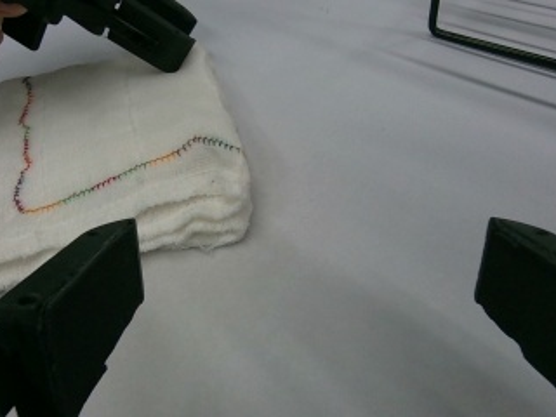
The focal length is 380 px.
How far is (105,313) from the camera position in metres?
0.07

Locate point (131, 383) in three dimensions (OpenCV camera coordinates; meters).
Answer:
(-0.051, 0.061, 0.131)

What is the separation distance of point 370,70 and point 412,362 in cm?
15.1

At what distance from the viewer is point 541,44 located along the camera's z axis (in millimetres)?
196

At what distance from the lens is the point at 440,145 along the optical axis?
6.65 inches

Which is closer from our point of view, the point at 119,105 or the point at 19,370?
the point at 19,370

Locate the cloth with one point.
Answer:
[105, 165]

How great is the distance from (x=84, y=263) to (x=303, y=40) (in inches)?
8.02

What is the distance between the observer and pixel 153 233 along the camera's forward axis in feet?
0.53

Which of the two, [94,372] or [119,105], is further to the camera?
[119,105]

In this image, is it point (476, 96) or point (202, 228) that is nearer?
point (202, 228)

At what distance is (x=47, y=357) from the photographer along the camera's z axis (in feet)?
0.20

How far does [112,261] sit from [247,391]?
0.07m

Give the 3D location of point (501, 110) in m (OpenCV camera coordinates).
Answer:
(0.103, -0.045, 0.175)

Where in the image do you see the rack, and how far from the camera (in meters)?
(516, 46), 0.198 meters

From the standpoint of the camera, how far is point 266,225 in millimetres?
160

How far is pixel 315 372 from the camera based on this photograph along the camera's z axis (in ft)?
0.41

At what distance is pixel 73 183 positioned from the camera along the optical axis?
17.9 centimetres

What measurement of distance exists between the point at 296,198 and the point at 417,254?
54 millimetres
